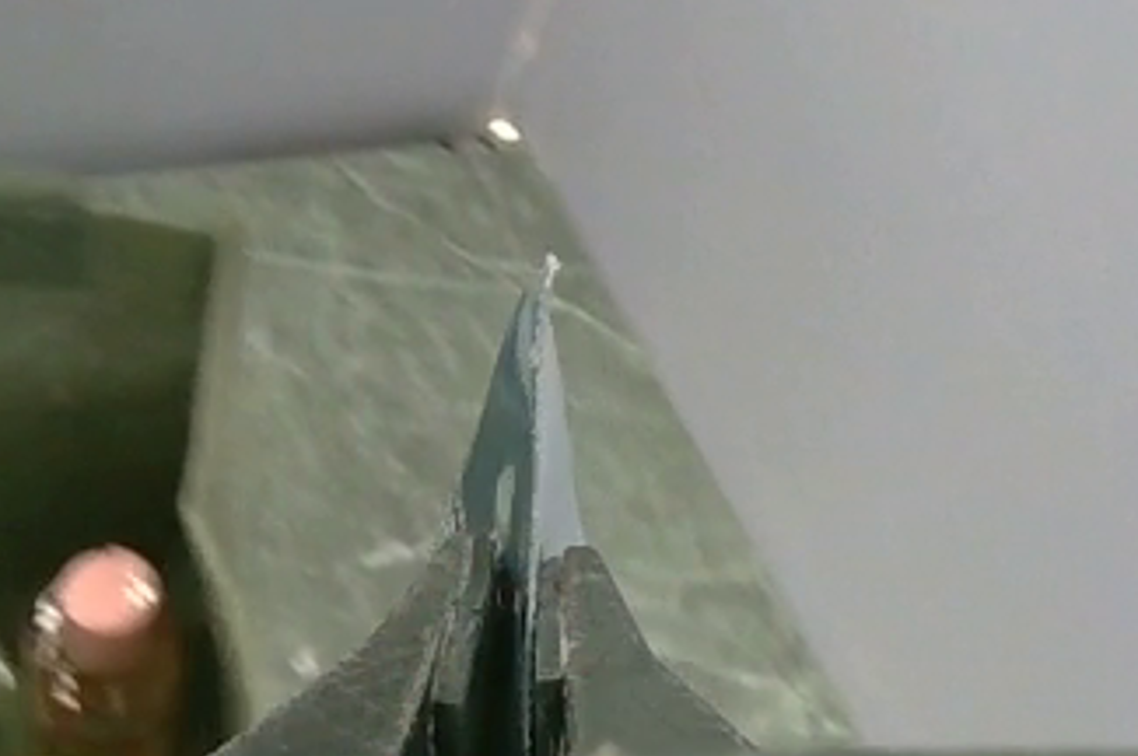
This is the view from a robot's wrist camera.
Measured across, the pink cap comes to 3.2 centimeters.
